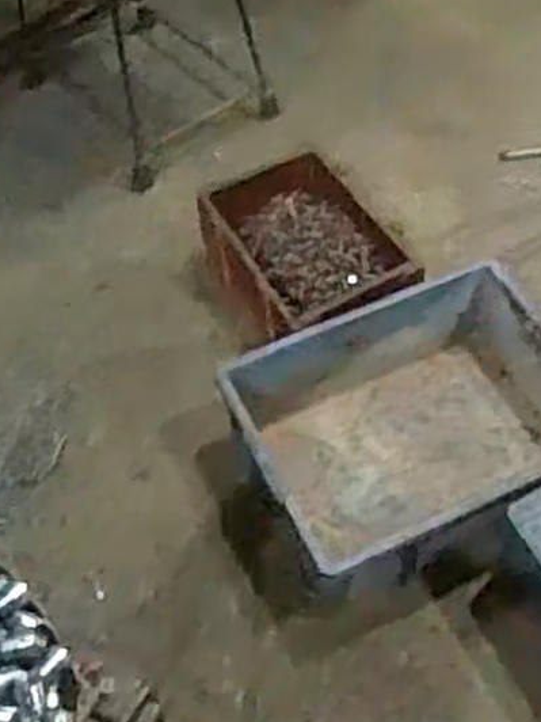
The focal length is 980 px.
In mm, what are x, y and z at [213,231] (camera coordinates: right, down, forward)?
(-104, -236, 1762)

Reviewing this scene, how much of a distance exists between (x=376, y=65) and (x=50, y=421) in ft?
3.54

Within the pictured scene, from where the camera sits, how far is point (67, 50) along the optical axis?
6.904ft

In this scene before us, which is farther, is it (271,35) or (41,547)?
(271,35)

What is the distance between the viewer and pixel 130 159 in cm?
202.6

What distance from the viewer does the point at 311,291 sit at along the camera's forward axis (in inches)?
63.54

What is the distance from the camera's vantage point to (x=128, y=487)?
5.199 ft

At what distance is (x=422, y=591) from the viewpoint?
142.4cm

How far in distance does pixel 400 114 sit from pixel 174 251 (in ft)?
1.96

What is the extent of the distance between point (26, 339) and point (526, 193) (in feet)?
3.17

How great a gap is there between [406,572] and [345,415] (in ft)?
0.92

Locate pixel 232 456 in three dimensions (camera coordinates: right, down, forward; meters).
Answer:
(-0.062, 0.154, 1.624)

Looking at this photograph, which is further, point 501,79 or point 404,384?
point 501,79

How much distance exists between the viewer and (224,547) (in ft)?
4.77

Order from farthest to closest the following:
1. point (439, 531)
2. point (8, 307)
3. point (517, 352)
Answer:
1. point (8, 307)
2. point (517, 352)
3. point (439, 531)

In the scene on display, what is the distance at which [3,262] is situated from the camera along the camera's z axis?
1839 mm

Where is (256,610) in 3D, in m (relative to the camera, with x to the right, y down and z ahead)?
(-0.019, 0.351, 1.434)

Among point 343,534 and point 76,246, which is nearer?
point 343,534

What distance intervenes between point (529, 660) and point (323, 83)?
4.210ft

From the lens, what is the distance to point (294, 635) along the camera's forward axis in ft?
4.68

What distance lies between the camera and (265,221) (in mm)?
1735

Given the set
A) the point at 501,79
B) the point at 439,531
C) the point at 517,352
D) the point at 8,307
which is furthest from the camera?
the point at 501,79

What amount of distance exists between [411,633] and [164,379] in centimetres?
57.4
